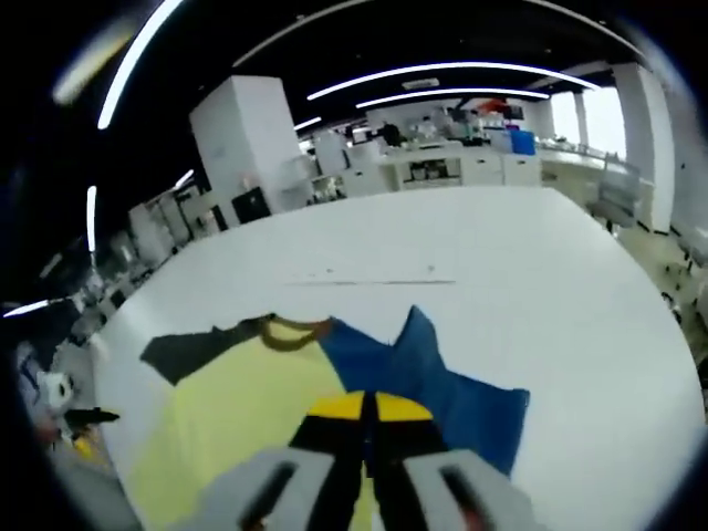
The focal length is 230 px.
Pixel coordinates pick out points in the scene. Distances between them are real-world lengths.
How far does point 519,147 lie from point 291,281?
2456mm

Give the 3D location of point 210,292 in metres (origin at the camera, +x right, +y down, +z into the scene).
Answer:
(-0.437, 0.024, 0.554)

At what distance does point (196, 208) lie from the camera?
4324 mm

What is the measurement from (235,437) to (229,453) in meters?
0.023

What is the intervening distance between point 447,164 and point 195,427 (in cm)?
509.7

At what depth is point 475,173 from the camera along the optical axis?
1.797 metres

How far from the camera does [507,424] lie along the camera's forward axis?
0.157 meters

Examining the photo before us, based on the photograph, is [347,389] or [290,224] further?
[290,224]

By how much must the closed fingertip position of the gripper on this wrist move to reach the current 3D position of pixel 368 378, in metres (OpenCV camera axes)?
(-0.007, 0.050, 0.116)

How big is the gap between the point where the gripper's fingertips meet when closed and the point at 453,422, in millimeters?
114

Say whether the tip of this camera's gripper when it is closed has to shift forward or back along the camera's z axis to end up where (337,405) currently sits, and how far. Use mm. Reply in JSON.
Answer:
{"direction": "back", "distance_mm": 35}

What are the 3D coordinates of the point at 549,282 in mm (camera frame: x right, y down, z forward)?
(292, -2, 285)

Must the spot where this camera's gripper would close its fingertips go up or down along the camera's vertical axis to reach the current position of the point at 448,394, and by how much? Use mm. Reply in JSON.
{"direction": "down", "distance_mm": 54}

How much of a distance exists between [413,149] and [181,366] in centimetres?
511.0

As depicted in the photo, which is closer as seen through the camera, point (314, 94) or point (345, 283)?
point (345, 283)

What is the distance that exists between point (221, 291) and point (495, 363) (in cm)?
62.1

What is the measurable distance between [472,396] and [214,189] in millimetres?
3484

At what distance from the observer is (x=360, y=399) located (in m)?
0.096

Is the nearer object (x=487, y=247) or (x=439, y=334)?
(x=439, y=334)

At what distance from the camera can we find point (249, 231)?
101.9cm

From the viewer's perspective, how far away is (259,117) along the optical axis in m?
2.103

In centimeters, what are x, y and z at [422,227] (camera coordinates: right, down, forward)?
(13.9, -13.9, 54.7)

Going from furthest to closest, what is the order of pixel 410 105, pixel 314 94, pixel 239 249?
pixel 410 105, pixel 314 94, pixel 239 249

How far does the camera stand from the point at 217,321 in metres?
0.423

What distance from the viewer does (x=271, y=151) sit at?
7.816 feet

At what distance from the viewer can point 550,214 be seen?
470 millimetres

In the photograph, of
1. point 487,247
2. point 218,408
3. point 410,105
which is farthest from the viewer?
point 410,105
